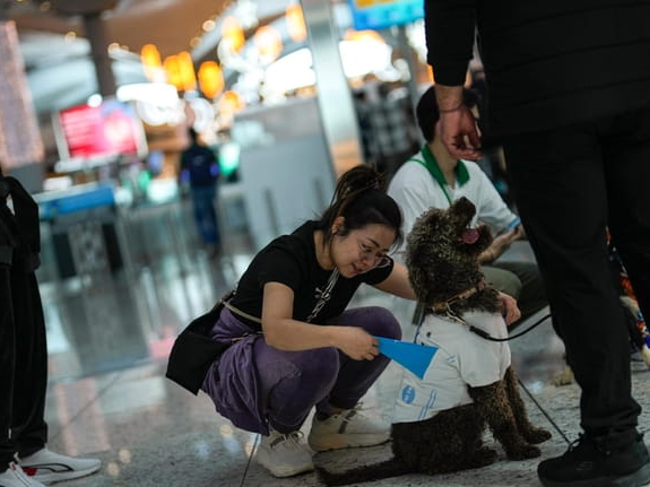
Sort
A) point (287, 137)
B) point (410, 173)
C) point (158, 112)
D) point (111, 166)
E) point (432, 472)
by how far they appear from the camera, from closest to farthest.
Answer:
point (432, 472)
point (410, 173)
point (287, 137)
point (111, 166)
point (158, 112)

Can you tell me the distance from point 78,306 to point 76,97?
70.3 feet

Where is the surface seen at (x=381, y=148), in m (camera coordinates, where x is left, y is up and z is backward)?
(-0.64, 1.07, -10.60)

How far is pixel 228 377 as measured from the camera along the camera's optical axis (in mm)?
2707

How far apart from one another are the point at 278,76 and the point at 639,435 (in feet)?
59.4

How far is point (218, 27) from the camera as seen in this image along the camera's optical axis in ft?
84.5

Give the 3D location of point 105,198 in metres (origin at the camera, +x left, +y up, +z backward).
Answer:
(2.60, 0.54, -11.04)

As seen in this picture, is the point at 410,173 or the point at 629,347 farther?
the point at 410,173

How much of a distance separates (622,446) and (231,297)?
1.23 m

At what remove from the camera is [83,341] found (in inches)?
253

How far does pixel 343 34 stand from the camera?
20.8 meters

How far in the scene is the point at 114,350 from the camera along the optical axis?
578 centimetres

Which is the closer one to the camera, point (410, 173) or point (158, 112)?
point (410, 173)

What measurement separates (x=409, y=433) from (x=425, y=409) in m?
0.11

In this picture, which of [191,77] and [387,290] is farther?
[191,77]

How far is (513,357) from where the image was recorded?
3.82 m

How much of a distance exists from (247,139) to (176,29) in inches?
470

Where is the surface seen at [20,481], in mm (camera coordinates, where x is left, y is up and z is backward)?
(930, -730, -2830)

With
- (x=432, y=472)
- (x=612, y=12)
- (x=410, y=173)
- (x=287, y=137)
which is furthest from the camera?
(x=287, y=137)

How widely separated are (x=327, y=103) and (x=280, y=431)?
5051 millimetres

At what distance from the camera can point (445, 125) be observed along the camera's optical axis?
223cm

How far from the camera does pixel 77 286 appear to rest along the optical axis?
11.8 metres

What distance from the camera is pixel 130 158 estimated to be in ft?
62.5
